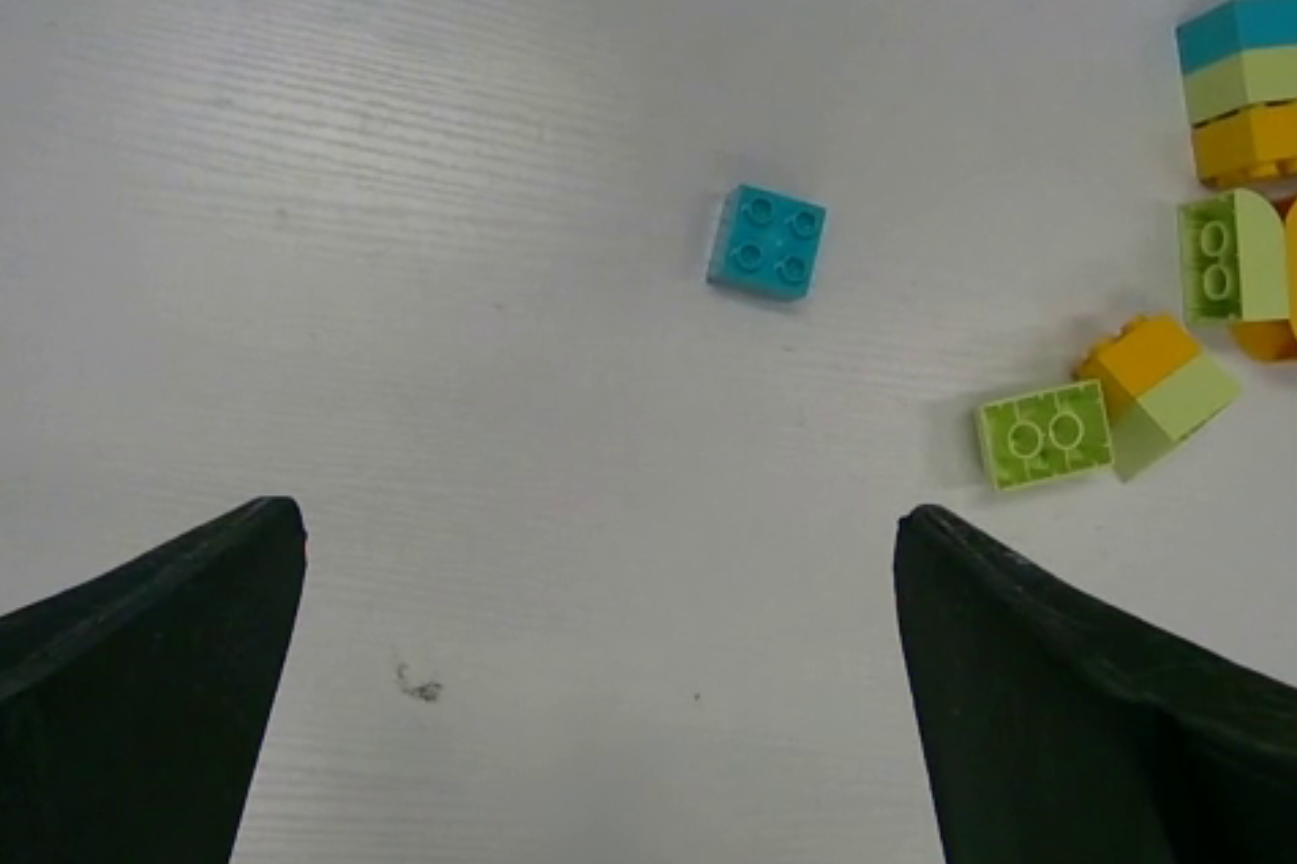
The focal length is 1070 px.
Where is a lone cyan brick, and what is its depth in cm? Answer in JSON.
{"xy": [769, 241], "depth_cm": 35.5}
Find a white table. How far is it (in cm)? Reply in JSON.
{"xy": [314, 61], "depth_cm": 34.7}
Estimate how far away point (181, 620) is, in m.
0.111
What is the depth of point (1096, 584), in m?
0.394
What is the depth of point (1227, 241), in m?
0.378
